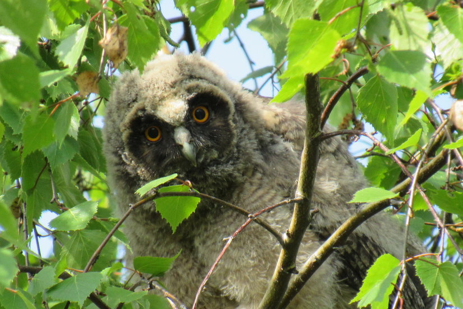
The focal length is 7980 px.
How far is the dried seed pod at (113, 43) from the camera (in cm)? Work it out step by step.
Edges: (116, 24), (115, 68)
Real size ≈ 2.8 cm
Size in the image = sqrt((116 - 115)^2 + (68 - 24)^2) = 44 px
Distance = focal length * real size / size in the image = 7980 * 2.8 / 44 = 507.8 cm
